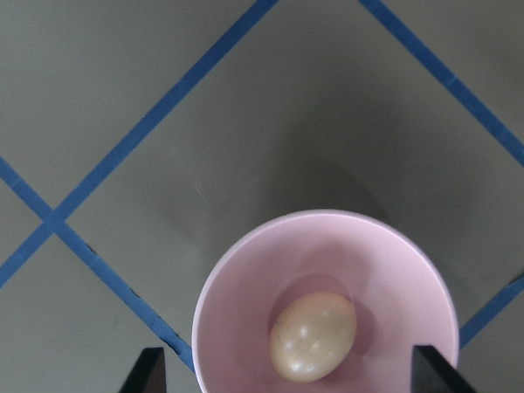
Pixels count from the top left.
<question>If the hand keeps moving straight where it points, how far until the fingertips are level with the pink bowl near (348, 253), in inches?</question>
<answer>3.2 in</answer>
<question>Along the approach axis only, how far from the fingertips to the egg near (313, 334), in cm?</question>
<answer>6.4 cm</answer>
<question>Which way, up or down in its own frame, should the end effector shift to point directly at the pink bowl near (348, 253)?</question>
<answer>Up</answer>
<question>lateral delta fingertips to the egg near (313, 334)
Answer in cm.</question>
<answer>Right: 2.1 cm</answer>
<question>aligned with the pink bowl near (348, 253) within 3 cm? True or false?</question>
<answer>False</answer>
